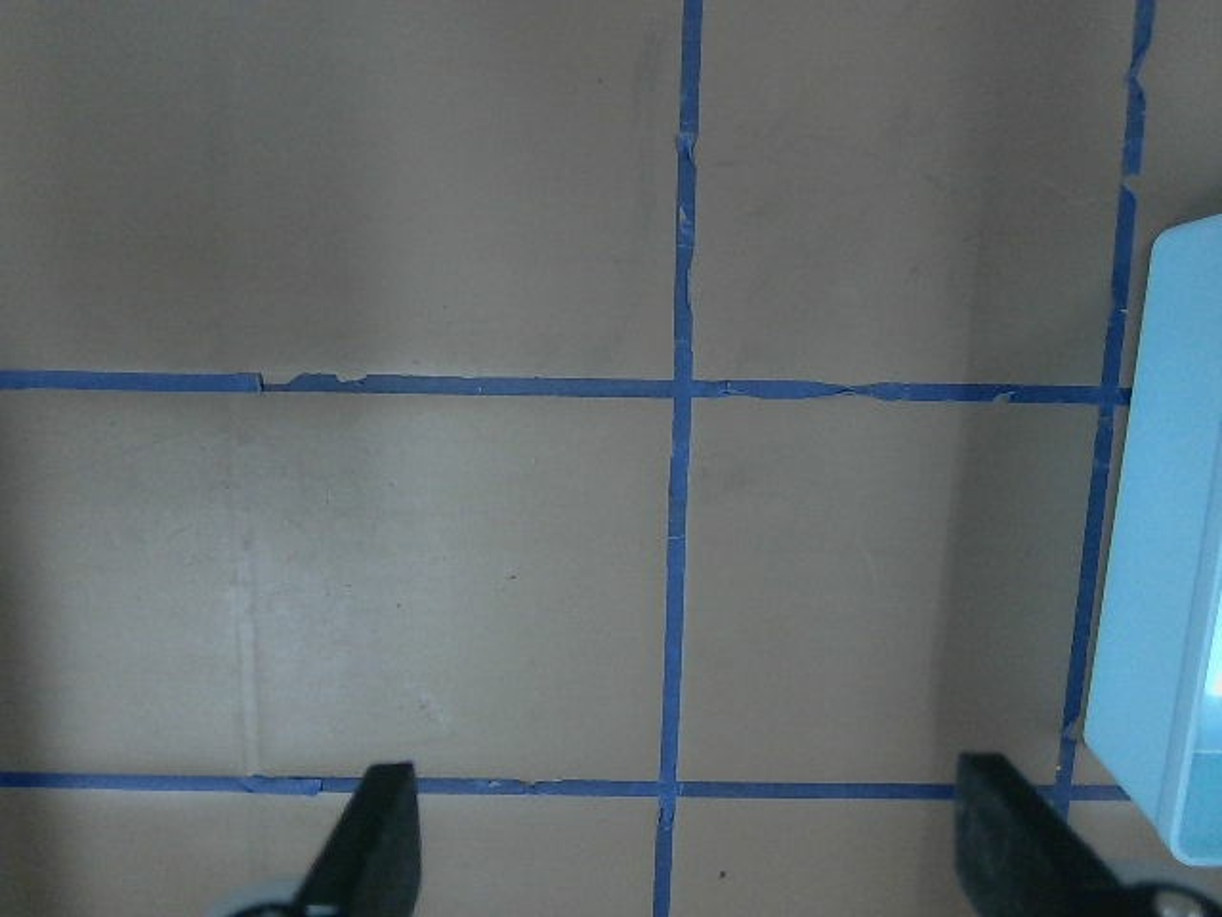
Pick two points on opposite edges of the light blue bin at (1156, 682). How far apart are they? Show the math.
Real size ≈ 29.7 cm
Edge pixels: (1154, 249), (1154, 822)
Apparent size = 822 - 249 = 573 px
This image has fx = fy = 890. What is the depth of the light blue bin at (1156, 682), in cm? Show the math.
Depth = focal length * real size / apparent size = 890 * 29.7 / 573 = 46.1 cm
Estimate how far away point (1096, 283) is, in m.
0.48
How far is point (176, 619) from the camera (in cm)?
51.2
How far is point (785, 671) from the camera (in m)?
0.52
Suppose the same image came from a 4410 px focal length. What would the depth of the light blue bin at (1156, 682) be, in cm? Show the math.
Depth = focal length * real size / apparent size = 4410 * 29.7 / 573 = 228.6 cm
